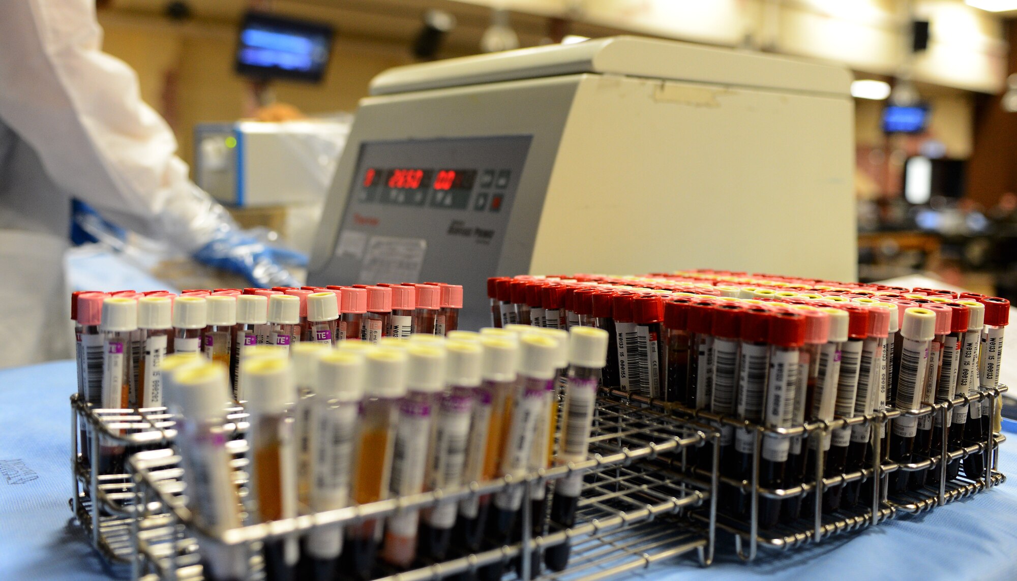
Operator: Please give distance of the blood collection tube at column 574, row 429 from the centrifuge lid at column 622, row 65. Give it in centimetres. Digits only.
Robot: 35.6
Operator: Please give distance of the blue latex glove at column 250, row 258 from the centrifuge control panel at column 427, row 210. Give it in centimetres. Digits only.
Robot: 33.4
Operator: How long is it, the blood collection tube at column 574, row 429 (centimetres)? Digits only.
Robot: 11.8
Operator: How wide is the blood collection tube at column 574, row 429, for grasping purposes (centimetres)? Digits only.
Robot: 1.3
